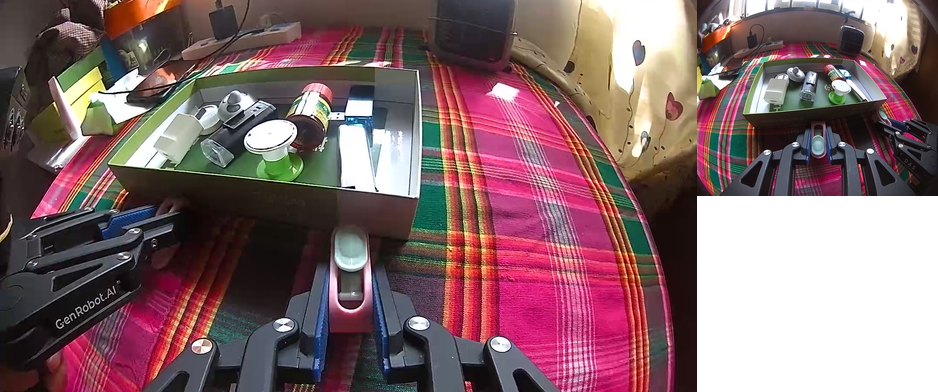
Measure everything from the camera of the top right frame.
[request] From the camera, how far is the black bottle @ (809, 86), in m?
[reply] Roughly 0.155 m from the viewpoint.
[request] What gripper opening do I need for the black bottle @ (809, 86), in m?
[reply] 0.023 m wide.
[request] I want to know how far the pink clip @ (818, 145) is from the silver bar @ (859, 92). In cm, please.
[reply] My estimate is 13.6 cm.
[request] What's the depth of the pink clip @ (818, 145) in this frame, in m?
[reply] Somewhere near 0.099 m.
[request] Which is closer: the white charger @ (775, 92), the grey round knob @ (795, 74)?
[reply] The white charger is in front.
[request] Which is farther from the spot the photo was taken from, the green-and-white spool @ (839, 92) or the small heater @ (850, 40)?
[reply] The small heater, I'd say.
